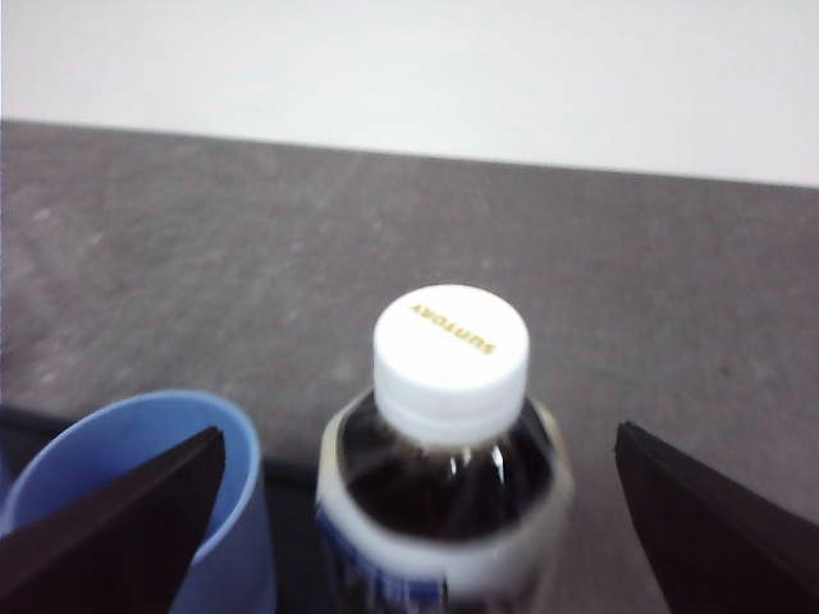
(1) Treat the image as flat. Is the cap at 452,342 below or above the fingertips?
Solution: above
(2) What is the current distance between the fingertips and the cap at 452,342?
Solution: 1.0 inches
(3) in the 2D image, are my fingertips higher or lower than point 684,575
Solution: higher
